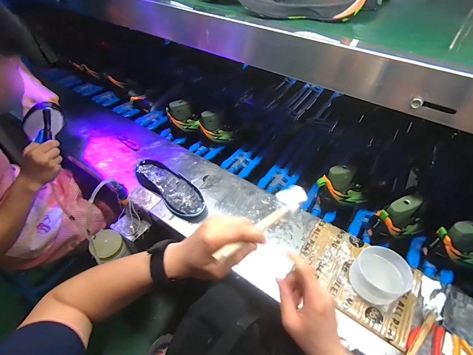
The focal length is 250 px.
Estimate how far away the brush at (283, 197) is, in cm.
30.9
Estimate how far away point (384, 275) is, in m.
0.452
